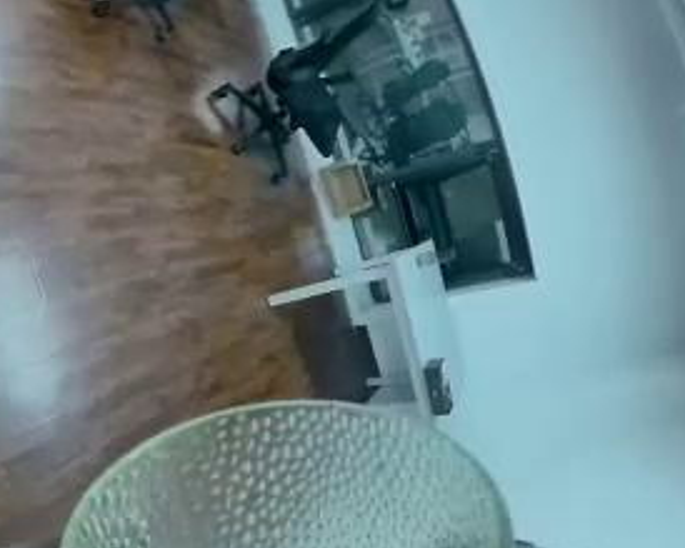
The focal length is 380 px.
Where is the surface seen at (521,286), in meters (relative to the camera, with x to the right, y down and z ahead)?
(0.992, 0.046, 2.065)

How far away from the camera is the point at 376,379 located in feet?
7.979

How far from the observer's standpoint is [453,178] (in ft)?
8.088

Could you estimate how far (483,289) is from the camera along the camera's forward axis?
216.6cm

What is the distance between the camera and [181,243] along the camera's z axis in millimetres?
1343

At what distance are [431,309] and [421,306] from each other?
0.188m

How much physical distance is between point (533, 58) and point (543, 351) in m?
1.594

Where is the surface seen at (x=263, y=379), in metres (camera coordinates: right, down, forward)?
(-0.331, 0.442, 1.538)

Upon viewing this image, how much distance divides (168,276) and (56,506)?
816mm

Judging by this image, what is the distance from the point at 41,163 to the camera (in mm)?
922

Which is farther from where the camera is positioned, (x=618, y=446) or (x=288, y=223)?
(x=288, y=223)

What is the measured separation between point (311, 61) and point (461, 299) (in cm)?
146.3

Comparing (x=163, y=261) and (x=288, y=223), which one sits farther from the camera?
(x=288, y=223)

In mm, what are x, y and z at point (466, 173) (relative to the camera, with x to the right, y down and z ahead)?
(783, -642, 2421)

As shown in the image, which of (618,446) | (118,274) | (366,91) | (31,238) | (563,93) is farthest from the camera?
(366,91)

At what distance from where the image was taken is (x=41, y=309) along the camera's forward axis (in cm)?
81.6

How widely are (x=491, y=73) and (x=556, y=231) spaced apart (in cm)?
93.0

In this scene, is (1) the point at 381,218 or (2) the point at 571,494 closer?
(2) the point at 571,494

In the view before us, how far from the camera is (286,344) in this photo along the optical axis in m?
1.753

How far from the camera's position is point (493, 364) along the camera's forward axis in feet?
6.999

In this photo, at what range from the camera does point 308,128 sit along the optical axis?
67.11 inches

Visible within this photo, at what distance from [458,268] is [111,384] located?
6.995 ft

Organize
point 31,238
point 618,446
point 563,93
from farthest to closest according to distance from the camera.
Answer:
point 563,93 > point 618,446 > point 31,238
